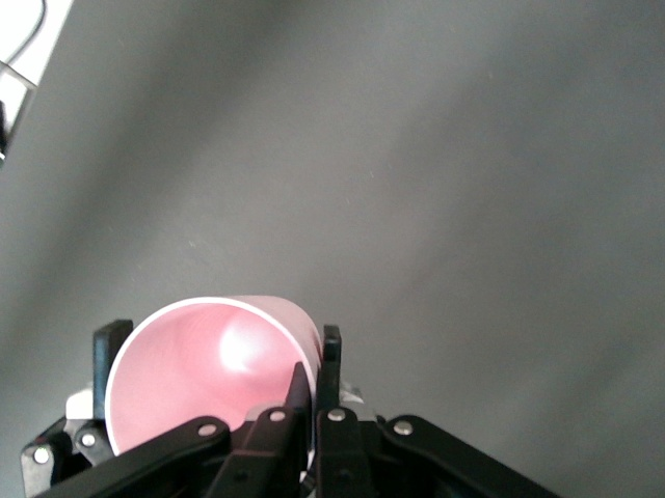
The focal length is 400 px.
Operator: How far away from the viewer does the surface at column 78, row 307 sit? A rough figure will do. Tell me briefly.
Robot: 560 mm from the camera.
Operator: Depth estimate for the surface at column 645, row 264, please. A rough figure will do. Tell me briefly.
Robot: 484 mm from the camera.
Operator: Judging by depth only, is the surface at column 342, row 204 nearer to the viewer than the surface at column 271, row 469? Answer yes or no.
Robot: No
